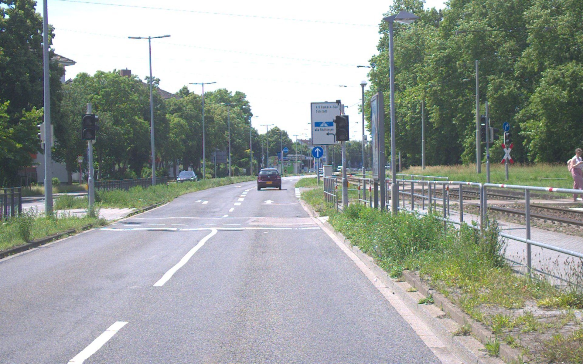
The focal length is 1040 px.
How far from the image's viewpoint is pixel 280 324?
390 inches

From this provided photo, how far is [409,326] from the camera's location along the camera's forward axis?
9.68m

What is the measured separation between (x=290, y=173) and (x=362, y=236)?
4947 cm

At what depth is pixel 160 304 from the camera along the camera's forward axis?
11273mm

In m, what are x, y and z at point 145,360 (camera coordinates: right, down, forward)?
(-1.13, 1.41, 8.11)

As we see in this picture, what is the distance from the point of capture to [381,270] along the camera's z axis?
48.6 ft

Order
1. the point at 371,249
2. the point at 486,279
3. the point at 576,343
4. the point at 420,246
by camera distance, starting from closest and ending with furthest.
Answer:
the point at 576,343, the point at 486,279, the point at 420,246, the point at 371,249

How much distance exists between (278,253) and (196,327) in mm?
8317

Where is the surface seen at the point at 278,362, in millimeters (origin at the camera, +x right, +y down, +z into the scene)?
(-85, 1417, 8070)

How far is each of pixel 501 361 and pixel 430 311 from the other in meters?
2.74

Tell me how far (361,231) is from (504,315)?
11682 millimetres

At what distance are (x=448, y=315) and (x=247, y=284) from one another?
398 centimetres

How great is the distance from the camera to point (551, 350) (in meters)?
7.11

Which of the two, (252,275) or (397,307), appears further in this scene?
(252,275)

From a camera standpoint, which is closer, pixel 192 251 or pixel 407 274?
pixel 407 274

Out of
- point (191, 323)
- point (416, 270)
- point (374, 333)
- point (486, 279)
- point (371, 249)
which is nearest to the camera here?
point (374, 333)

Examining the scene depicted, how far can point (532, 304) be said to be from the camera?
9293 mm

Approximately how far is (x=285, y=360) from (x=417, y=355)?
1.05 meters

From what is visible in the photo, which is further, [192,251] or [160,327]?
[192,251]

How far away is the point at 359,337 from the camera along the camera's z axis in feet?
30.1

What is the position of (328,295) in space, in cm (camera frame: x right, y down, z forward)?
(45, 136, 1211)

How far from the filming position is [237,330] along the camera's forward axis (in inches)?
373

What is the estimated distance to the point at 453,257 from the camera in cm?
1285
